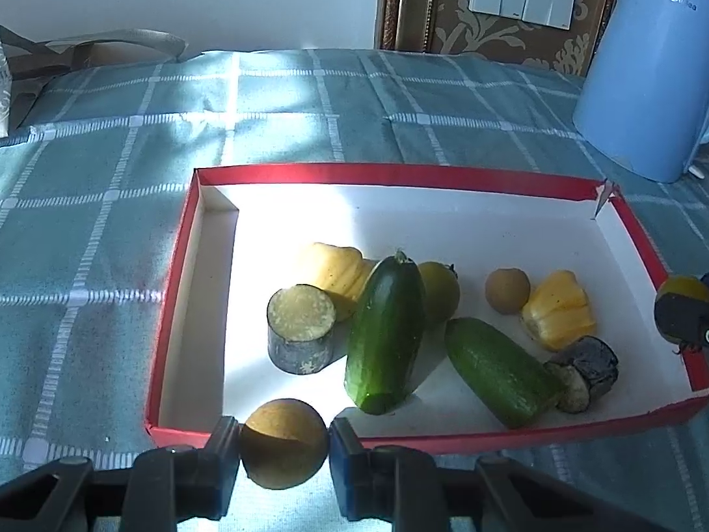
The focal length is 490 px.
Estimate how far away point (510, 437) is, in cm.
20.1
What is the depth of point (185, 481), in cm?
9.4
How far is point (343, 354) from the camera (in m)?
0.254
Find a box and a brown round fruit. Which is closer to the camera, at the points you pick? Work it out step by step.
Box: pixel (245, 223), depth ≈ 31.9 cm
Brown round fruit: pixel (285, 435), depth ≈ 14.2 cm
Compare the depths: 14.2 < 31.9
Answer: brown round fruit
